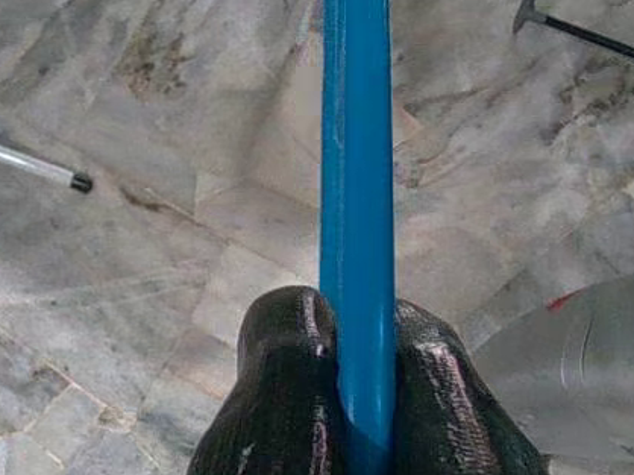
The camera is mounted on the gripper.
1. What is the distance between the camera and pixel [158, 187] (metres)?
The camera is 1.018 m from pixel [158, 187].
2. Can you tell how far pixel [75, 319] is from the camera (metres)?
Pixel [75, 319] sits about 0.879 m away.
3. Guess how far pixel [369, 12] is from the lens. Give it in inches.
Around 3.6 in.
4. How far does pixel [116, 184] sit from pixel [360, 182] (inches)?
My estimate is 39.1 in.
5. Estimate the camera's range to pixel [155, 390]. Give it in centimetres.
83.3 cm, roughly.
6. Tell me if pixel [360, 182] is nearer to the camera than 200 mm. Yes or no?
yes
